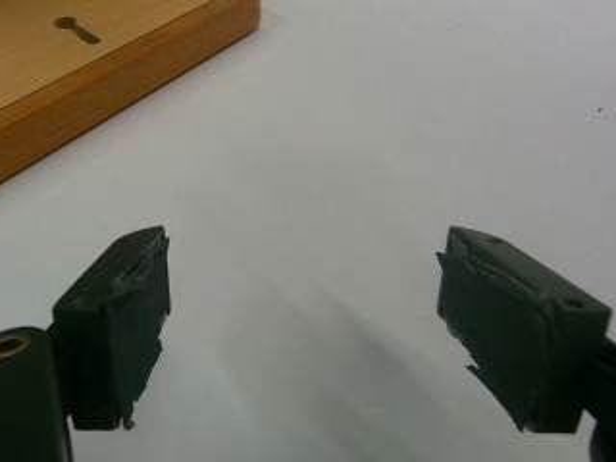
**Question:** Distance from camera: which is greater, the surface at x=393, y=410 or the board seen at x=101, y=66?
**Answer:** board seen at x=101, y=66

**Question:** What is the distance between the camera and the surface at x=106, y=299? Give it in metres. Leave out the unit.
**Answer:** 0.064

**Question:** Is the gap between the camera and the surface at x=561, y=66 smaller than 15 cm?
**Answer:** no

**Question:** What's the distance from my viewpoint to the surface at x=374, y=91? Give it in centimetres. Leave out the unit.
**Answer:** 19.9

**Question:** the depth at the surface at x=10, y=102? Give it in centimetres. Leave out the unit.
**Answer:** 14.4

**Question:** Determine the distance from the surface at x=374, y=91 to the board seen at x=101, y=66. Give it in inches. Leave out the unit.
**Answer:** 4.7

